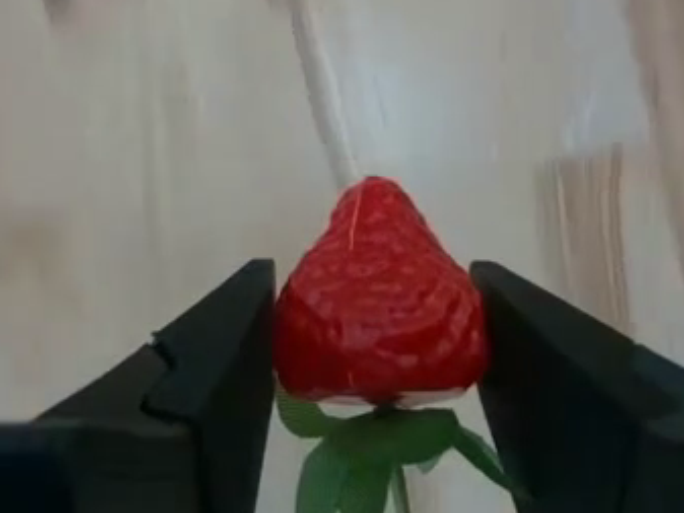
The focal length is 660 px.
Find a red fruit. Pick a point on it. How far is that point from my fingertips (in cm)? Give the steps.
Where the fingertips would meet: pixel (370, 290), depth ≈ 11.0 cm
Red fruit: pixel (378, 313), depth ≈ 8.8 cm
Forward = object depth - fingertip depth = 8.8 - 11.0 = -2.2 cm
Right of the fingertips ≈ -0.1 cm
Down from the fingertips ≈ -0.1 cm
Straight-line distance = sqrt(forward^2 + right^2 + down^2) = sqrt((-2.2)^2 + (-0.1)^2 + (-0.1)^2) = 2.2 cm
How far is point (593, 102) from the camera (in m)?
0.206
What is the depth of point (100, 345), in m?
0.193
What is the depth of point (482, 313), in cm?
9.2
